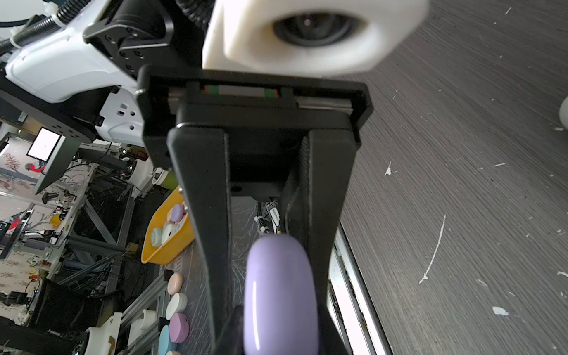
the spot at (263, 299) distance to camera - 74 mm
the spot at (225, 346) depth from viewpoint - 75 mm
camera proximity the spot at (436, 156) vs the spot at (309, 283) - the spot at (309, 283)
